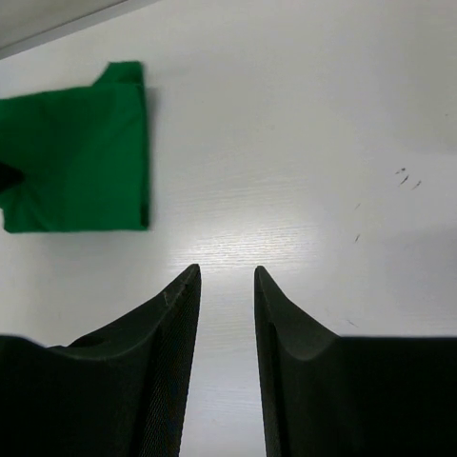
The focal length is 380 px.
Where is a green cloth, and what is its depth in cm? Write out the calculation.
Position in the image: (76, 142)
Opposite edges: (52, 92), (66, 231)
Span in the image = sqrt((66 - 52)^2 + (231 - 92)^2) = 140 px
Actual span: about 18.9 cm
Distance = focal length * actual span / span in the image = 380 * 18.9 / 140 = 51.3 cm
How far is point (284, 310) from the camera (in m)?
0.098
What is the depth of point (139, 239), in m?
0.515
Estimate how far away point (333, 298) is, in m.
0.430
